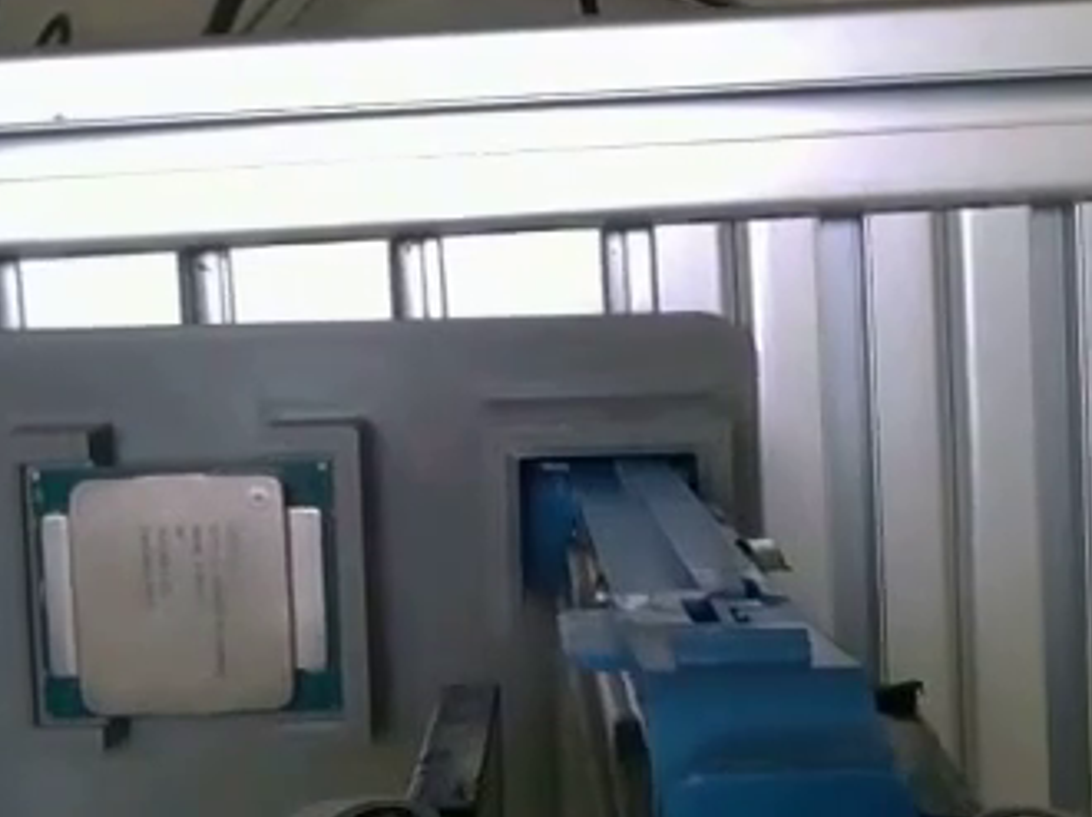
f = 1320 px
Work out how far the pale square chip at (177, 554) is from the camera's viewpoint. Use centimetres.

22.3 centimetres

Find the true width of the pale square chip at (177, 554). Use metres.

0.037 metres

